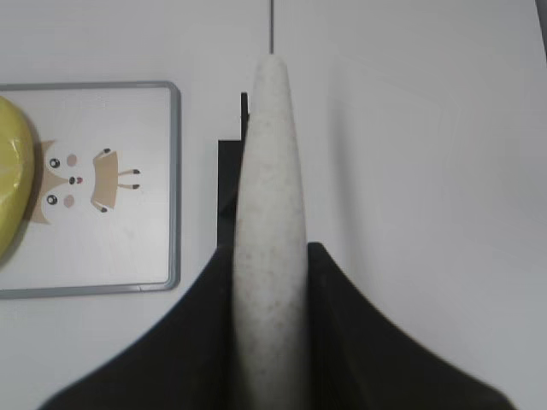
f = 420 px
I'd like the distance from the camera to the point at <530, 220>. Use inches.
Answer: 18.0 in from the camera.
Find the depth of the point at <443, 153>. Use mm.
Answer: 468 mm from the camera.
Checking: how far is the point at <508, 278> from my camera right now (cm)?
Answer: The depth is 44.2 cm.
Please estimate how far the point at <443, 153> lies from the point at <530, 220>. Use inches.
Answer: 4.6 in or so.
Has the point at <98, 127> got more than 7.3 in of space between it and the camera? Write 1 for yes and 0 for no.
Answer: 1
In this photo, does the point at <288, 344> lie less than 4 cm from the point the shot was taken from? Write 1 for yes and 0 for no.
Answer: 0
